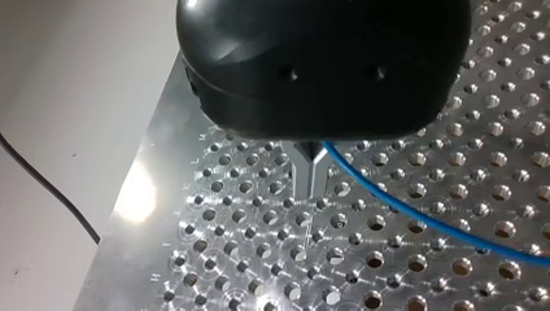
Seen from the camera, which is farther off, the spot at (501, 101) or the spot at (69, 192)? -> The spot at (69, 192)
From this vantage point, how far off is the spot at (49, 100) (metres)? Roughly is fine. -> 1.6 m
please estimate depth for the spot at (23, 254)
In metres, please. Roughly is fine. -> 1.2 m
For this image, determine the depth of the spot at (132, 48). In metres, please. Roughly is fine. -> 1.6 m
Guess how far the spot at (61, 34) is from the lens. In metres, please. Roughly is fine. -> 1.9 m
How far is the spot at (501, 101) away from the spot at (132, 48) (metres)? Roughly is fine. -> 1.7 m
